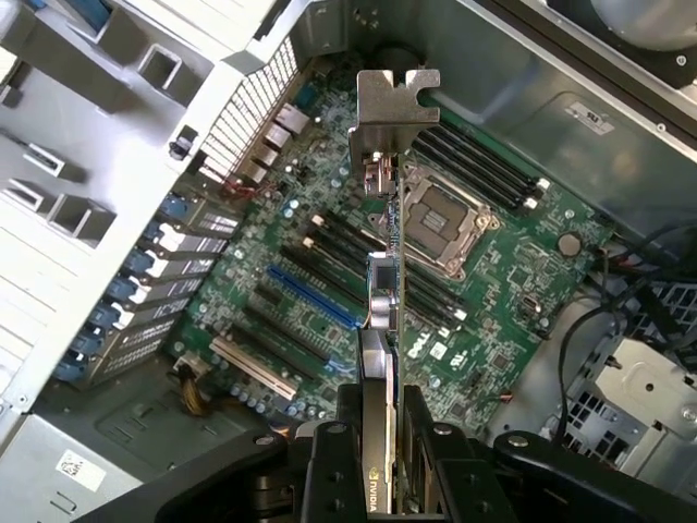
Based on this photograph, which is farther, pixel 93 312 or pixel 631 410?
pixel 631 410

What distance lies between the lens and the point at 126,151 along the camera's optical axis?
0.397m

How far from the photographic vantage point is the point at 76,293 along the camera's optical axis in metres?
0.235

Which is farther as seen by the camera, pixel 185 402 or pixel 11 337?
pixel 11 337

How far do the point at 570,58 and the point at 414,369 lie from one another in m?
0.266

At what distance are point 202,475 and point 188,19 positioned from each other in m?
0.430

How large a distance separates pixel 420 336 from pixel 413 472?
0.270 metres

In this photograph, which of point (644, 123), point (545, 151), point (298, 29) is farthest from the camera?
point (545, 151)

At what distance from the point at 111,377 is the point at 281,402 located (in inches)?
5.47

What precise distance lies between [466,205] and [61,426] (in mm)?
334

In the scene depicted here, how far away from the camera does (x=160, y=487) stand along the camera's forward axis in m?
0.087

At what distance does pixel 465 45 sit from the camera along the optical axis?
0.943ft

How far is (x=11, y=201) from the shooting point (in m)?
0.401

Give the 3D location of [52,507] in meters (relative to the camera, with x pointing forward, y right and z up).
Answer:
(0.241, -0.167, -0.136)

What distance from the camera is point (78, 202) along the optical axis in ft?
1.228

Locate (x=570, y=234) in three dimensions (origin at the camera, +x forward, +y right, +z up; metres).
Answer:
(0.383, 0.198, 0.028)

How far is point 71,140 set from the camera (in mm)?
395

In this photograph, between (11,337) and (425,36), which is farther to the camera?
(11,337)

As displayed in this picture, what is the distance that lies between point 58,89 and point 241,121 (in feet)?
0.782

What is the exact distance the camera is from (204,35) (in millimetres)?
400

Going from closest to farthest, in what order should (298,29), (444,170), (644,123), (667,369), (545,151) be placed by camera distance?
(644,123) → (298,29) → (667,369) → (545,151) → (444,170)

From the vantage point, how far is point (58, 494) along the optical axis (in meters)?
0.241

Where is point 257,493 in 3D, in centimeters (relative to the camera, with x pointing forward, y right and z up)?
(10.2, -2.2, -5.4)
